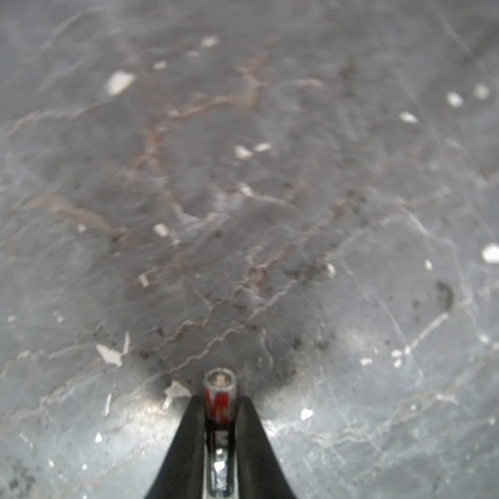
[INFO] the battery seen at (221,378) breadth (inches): 0.4
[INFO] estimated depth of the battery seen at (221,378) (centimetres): 9.3
